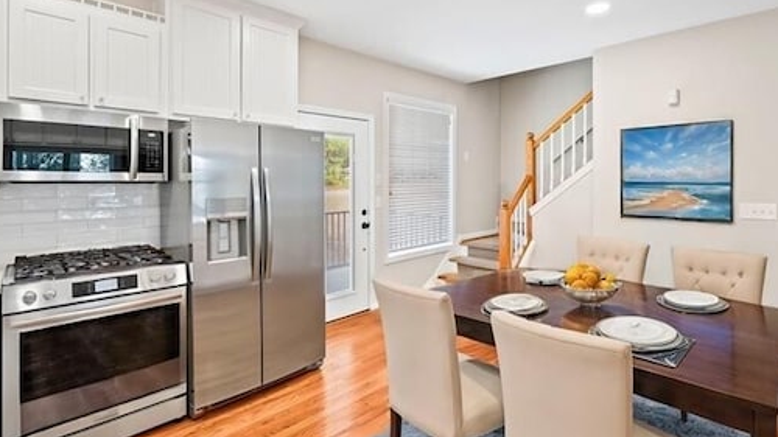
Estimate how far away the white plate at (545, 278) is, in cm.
268.1
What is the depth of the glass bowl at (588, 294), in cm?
205.8
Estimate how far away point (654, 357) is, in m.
1.579
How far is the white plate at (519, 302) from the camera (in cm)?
215.6
